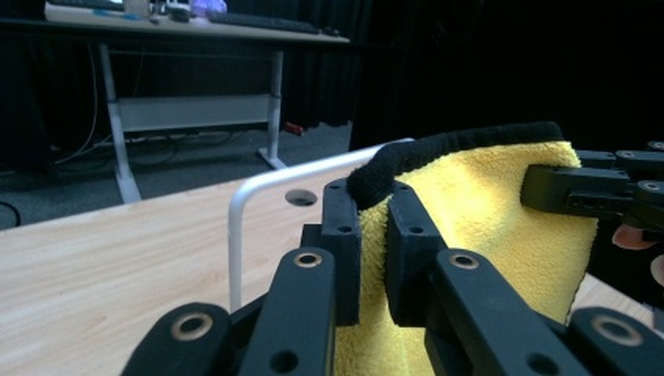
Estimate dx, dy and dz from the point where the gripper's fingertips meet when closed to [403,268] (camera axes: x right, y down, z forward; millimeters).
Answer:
(6, 12, -35)

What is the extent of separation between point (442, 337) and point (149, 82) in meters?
1.935

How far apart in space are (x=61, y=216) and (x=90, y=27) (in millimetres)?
838

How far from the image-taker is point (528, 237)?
0.547 feet

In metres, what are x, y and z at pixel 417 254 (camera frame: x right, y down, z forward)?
(0.020, 0.015, 0.077)

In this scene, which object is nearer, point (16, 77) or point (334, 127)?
point (16, 77)

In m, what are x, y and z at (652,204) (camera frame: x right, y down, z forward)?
(0.141, 0.007, 0.148)

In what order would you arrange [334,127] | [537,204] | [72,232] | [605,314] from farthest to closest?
[334,127] > [72,232] > [537,204] > [605,314]

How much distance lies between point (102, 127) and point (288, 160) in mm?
967

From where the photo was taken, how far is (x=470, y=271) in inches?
2.65

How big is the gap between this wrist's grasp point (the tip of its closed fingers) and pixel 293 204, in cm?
39.3

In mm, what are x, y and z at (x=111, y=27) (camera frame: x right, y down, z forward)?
(-554, -406, 852)

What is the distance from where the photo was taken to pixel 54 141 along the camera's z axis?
1.638 m

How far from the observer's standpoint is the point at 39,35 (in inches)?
29.94

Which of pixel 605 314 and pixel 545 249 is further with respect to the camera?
pixel 545 249

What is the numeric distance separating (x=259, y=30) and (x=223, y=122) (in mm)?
634

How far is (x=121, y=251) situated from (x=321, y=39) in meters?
1.061

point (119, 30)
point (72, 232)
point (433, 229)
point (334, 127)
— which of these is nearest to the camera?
point (433, 229)

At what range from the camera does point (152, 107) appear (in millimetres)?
1503

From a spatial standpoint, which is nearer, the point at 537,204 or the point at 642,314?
the point at 537,204

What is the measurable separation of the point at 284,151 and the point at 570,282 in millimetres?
1993

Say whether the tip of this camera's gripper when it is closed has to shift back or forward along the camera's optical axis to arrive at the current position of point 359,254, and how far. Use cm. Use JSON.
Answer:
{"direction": "back", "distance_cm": 3.2}

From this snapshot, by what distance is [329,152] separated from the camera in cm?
218.2

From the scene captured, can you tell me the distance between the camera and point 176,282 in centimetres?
34.7

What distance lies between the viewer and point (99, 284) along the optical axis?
332 mm

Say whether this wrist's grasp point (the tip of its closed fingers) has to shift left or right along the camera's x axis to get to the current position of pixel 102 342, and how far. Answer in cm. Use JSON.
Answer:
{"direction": "left", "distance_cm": 20.3}

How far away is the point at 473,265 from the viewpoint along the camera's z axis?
0.230ft
